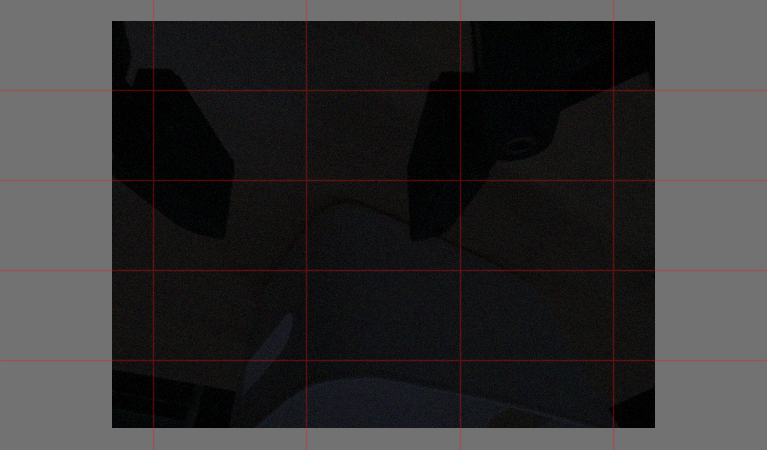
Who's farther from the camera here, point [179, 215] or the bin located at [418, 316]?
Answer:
bin located at [418, 316]
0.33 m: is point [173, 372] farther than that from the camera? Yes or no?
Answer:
yes
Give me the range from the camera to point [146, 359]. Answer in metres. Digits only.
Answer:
0.401
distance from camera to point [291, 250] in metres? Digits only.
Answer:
0.288
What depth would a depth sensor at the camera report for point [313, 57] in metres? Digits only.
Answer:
0.213
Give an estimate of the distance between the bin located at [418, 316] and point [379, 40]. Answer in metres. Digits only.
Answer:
0.162
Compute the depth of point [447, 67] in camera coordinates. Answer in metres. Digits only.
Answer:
0.228
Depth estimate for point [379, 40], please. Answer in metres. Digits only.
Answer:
0.212
